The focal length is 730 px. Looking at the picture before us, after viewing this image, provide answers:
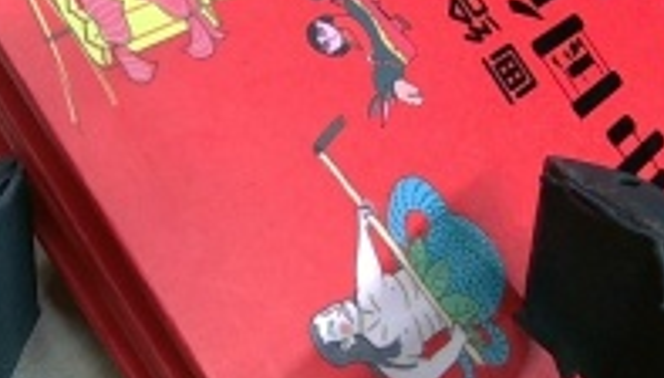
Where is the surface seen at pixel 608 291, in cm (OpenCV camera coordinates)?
(2.8, 1.1, 8.2)

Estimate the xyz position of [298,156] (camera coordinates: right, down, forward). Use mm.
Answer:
(-4, -4, 86)

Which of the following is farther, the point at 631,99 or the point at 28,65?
the point at 631,99

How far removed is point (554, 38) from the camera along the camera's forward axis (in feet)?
0.39

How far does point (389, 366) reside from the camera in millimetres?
86

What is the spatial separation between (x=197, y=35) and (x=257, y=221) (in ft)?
0.07

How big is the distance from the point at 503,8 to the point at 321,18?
1.33 inches

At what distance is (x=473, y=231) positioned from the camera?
0.10 meters

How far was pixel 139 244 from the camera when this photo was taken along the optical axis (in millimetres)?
73

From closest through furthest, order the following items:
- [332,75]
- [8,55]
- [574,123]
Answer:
[8,55]
[332,75]
[574,123]

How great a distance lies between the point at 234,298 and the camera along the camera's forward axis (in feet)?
0.25

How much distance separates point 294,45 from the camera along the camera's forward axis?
9.0 centimetres

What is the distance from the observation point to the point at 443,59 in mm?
104

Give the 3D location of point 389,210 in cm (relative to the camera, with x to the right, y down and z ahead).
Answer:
(0.7, 0.3, 9.1)

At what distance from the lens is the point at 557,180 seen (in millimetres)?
90

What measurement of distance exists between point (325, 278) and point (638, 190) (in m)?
0.04

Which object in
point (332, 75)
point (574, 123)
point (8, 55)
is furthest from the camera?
point (574, 123)

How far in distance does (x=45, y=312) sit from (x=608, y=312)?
0.07m

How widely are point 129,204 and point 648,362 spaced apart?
0.05 meters

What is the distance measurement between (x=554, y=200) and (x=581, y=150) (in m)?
0.03

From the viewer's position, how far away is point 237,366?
0.07 meters

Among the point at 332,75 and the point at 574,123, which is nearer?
the point at 332,75
